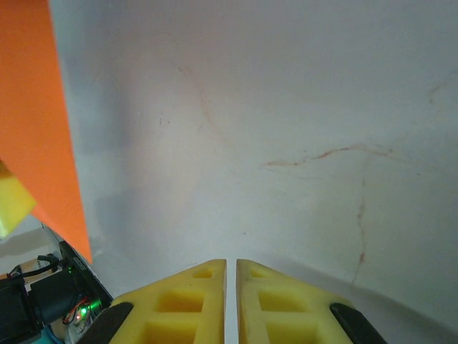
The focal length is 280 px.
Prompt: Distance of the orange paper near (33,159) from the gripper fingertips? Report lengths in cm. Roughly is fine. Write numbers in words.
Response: twelve centimetres

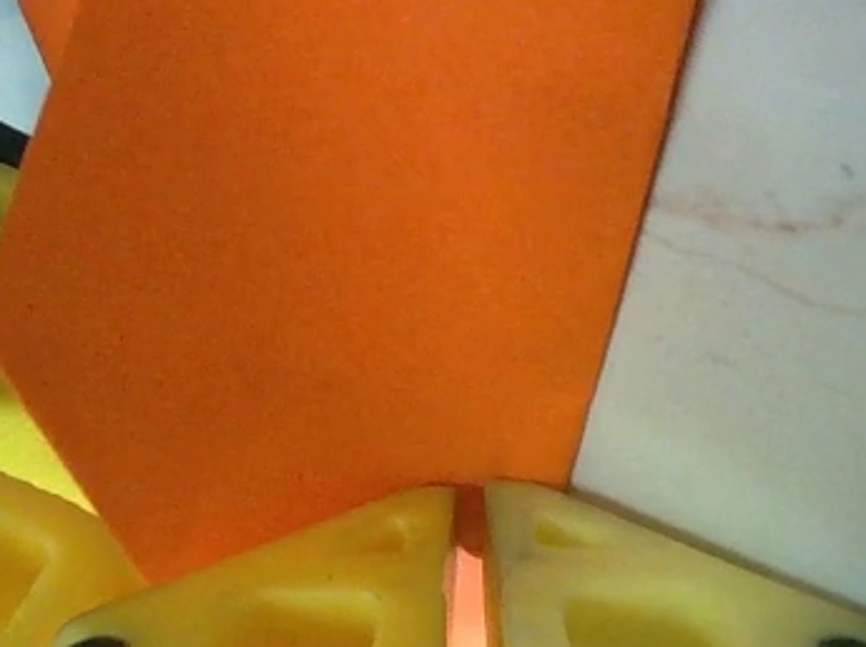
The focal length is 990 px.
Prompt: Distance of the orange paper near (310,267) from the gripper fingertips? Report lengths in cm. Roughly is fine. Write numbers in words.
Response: three centimetres

